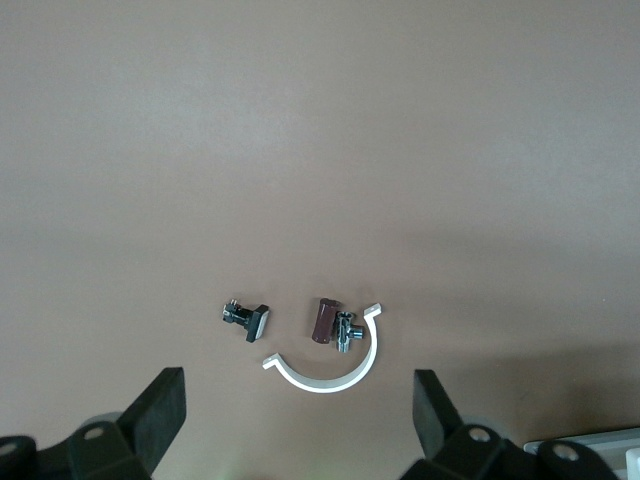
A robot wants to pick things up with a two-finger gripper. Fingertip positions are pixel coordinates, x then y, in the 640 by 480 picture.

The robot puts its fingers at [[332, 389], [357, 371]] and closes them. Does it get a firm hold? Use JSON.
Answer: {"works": false, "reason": "finger_hits_object"}

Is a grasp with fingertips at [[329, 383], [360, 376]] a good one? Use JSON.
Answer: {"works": false, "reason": "too_narrow"}

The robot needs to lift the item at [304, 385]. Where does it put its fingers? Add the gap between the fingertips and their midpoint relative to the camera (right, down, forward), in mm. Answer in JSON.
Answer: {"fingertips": [[336, 367], [353, 392]], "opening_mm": 50, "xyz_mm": [34, 210, 599]}

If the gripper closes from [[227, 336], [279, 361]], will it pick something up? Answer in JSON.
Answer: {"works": false, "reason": "misses"}

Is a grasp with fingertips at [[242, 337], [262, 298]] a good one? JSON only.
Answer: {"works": true}

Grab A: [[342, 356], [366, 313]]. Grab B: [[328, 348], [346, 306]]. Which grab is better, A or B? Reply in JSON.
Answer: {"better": "B", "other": "blocked"}

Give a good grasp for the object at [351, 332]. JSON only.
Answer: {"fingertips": [[323, 345], [350, 304]]}

